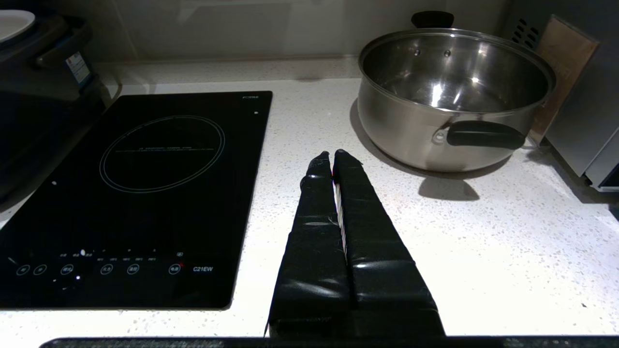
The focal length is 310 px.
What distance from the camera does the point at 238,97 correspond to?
0.51 meters

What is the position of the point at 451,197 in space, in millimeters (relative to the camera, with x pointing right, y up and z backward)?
(158, -25, -350)

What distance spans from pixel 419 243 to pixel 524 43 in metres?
0.34

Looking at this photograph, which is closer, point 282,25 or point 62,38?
point 62,38

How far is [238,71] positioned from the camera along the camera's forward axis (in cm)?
57.4

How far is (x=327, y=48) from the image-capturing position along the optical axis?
584 mm

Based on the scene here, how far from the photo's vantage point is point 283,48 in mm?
591

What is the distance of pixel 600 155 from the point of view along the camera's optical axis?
32.2 centimetres

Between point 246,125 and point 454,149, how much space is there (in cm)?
28.3

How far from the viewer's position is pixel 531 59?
37.0 centimetres

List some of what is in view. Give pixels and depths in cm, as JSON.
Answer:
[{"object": "steel pan", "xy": [455, 96], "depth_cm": 43.7}, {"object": "hob", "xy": [145, 193], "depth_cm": 38.0}, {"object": "counter", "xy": [483, 251], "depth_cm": 30.4}]

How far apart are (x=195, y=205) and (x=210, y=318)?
0.443 ft

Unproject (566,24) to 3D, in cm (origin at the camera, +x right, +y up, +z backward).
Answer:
(29.0, 17.2, -35.2)

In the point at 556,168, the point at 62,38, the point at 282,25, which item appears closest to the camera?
the point at 556,168

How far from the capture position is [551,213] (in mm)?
332

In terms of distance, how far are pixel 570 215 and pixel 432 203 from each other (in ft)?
0.47

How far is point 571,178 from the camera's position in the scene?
36.8 cm
